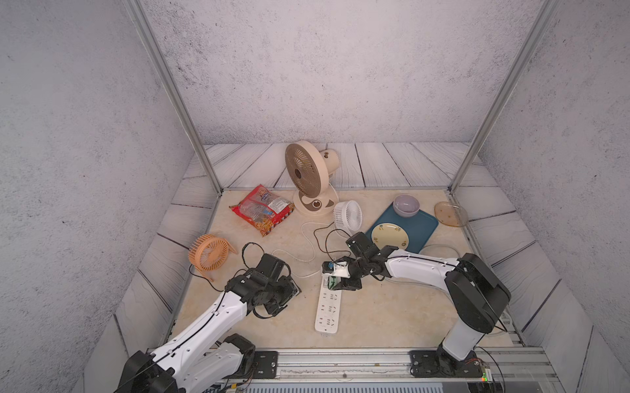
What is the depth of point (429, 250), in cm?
100.4
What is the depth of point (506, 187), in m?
0.92
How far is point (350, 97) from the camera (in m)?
0.93
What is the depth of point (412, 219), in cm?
109.1
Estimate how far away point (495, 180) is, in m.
0.97
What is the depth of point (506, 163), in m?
0.92
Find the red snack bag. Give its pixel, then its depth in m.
(263, 208), 1.077 m
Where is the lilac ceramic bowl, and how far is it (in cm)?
(404, 205), 111.8 cm
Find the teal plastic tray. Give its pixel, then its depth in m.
(420, 227), 1.076 m
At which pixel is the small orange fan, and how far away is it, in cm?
(207, 252), 89.0 cm
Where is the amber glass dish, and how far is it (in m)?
(448, 213), 1.138 m
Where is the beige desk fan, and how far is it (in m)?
(309, 170), 0.933 m
